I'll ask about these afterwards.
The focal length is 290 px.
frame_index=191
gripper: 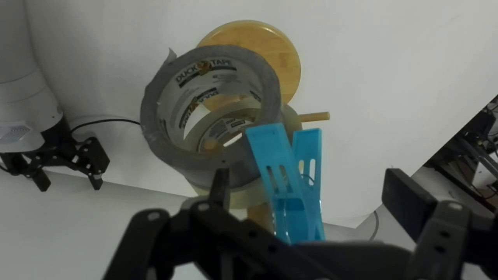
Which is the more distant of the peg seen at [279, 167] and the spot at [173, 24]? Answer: the spot at [173, 24]
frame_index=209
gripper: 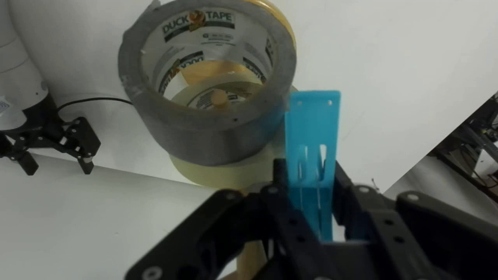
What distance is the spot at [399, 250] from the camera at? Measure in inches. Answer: approx. 3.3 inches
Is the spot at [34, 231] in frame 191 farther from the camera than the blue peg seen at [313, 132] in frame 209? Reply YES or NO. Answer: YES
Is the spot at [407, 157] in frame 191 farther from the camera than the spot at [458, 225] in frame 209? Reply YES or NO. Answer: YES
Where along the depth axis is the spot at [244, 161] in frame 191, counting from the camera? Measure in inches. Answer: approx. 6.9 inches
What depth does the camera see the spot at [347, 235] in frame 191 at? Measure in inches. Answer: approx. 27.8 inches
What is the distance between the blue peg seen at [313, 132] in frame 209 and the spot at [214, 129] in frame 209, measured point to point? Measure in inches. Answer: approx. 1.9 inches
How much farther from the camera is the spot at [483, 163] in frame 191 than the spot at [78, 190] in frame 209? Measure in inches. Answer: 11.4 inches
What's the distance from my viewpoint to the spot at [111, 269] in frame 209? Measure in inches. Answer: approx. 18.2 inches
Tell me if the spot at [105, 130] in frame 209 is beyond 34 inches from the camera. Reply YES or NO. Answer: NO
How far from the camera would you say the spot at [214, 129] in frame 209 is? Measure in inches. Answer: approx. 5.5 inches
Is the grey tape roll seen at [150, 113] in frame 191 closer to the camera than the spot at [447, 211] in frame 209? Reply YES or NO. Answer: NO
